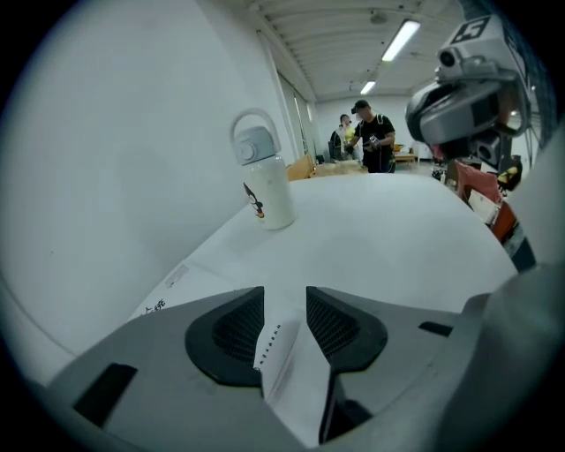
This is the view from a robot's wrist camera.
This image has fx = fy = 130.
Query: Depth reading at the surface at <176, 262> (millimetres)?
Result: The camera's distance to the surface at <176, 262> comes out to 331 millimetres.
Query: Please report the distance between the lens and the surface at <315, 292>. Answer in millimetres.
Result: Along the camera's viewing axis, the surface at <315, 292> is 85 millimetres out.
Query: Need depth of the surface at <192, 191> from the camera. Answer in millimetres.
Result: In camera coordinates, the surface at <192, 191> has a depth of 398 millimetres.
